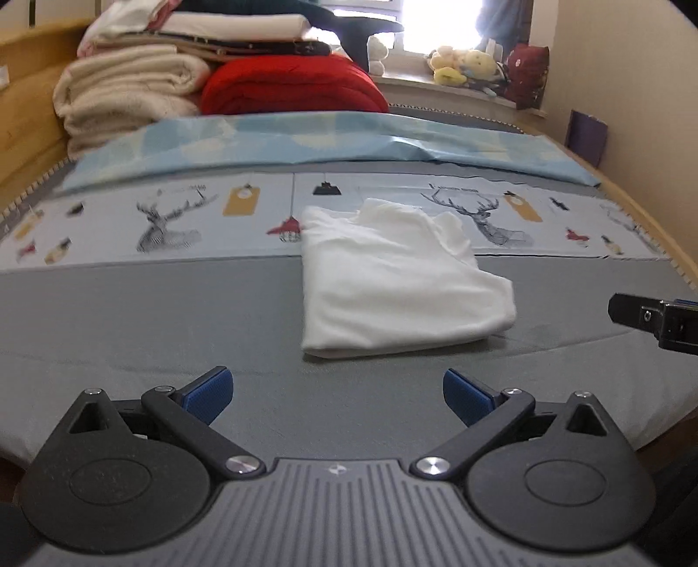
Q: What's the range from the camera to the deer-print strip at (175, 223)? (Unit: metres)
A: 0.532 metres
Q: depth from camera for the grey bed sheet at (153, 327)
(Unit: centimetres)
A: 35.7 centimetres
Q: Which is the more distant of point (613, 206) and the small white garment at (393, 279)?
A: point (613, 206)
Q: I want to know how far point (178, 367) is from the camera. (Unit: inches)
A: 12.6 inches
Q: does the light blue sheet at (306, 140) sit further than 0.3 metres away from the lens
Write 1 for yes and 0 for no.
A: 1
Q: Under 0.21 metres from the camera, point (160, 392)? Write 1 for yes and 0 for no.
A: 1
